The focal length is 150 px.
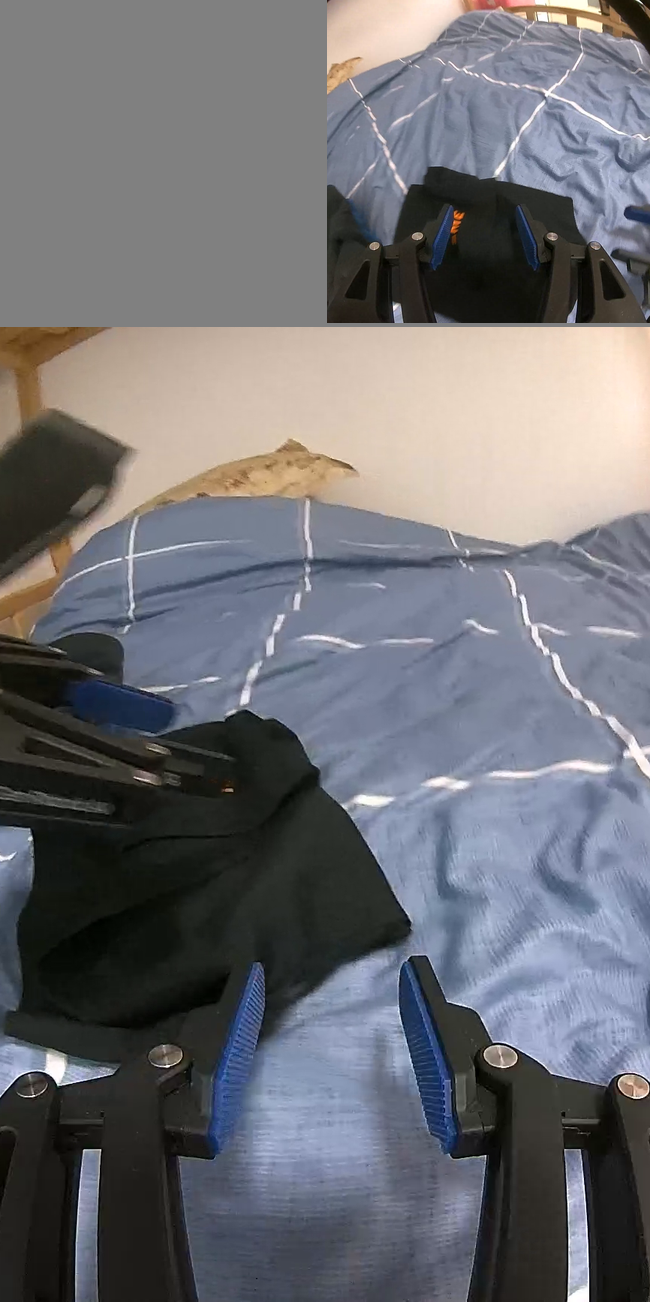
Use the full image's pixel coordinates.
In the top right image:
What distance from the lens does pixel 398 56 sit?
2.353 feet

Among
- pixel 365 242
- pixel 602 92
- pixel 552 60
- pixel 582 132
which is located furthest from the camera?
pixel 552 60

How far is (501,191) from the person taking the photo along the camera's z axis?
0.562 feet

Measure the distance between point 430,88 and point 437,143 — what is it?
21.1 centimetres

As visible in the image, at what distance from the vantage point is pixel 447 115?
1.040 feet

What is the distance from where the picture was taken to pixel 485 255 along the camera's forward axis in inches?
5.10

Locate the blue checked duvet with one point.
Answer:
(535, 111)

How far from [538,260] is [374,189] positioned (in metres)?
0.308

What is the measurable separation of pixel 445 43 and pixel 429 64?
1.476 ft

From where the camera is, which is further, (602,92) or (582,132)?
(602,92)

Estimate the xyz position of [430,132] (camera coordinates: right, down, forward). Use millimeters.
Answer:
(-120, -61, 298)

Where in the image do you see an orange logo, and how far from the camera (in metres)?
(459, 223), 0.150 metres

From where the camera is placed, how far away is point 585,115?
0.230m

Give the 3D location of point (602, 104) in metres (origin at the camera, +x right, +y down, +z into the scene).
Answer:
(0.229, -0.118, 0.227)

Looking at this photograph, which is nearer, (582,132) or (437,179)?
(437,179)

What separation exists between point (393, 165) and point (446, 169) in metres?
0.151

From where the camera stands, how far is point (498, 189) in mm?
174

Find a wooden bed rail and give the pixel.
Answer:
(571,20)

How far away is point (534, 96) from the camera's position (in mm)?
287

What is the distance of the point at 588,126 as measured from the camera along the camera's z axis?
8.37 inches
